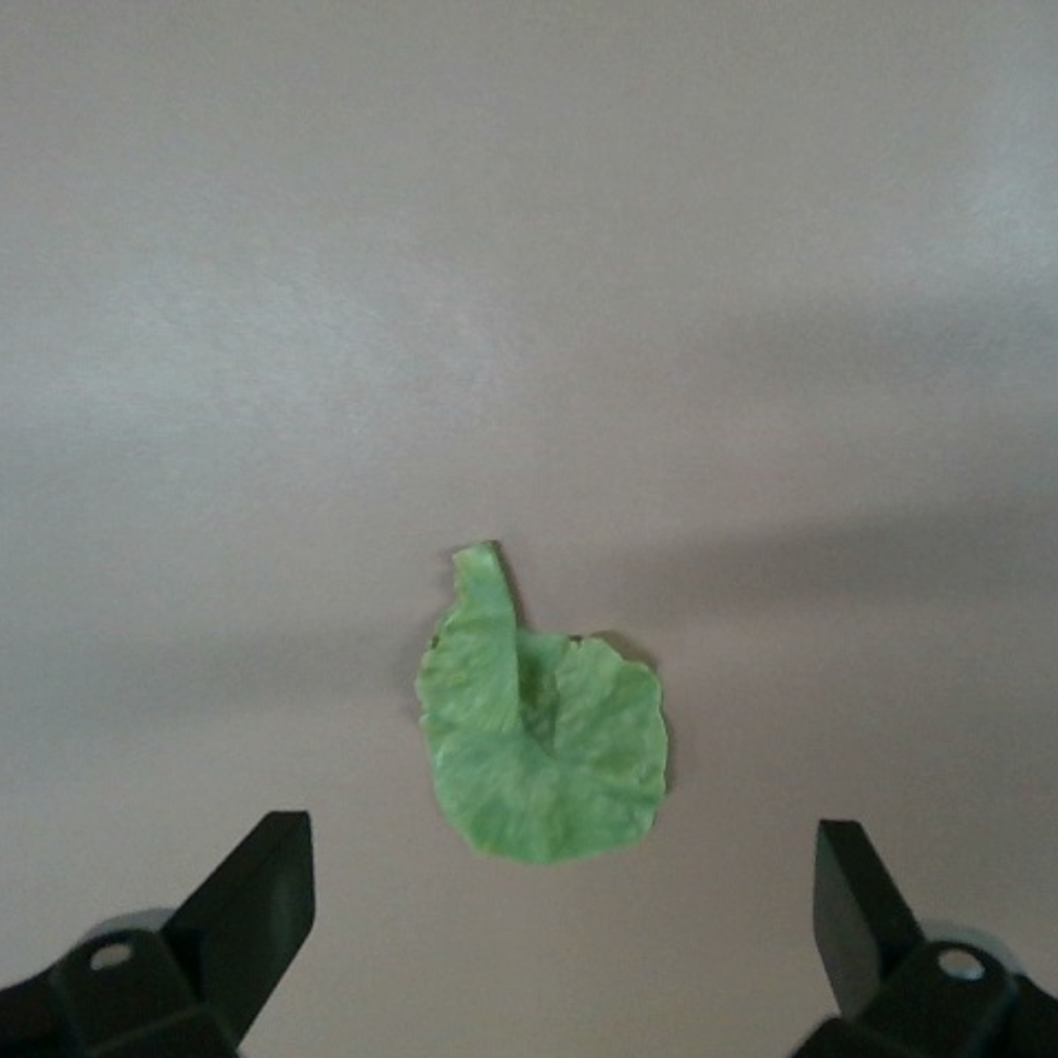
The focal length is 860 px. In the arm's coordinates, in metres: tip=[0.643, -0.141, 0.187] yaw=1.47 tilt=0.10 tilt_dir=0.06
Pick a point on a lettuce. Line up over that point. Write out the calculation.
Lettuce: at (543, 752)
Where the gripper would land: (587, 605)
Offset right in the image ≈ -0.020 m
Offset up in the image ≈ -0.061 m
Image right, in the arm's axes = (cos(yaw), sin(yaw)) = (cos(1.47), sin(1.47)) = (0.101, 0.995)
Image up, in the arm's axes = (-sin(yaw), cos(yaw)) = (-0.995, 0.101)
Move = offset right * image right + offset up * image up = -0.020 * (0.101, 0.995) + (-0.061) * (-0.995, 0.101) = (0.059, -0.026) m
New position = tip + move = (0.643, -0.141) + (0.059, -0.026) = (0.702, -0.167) m
Length of the move = sqrt(0.059^2 + (-0.026)^2) = 0.064 m
Lined up before the move (within 0.02 m)? 0.064 >= 0.02, so no
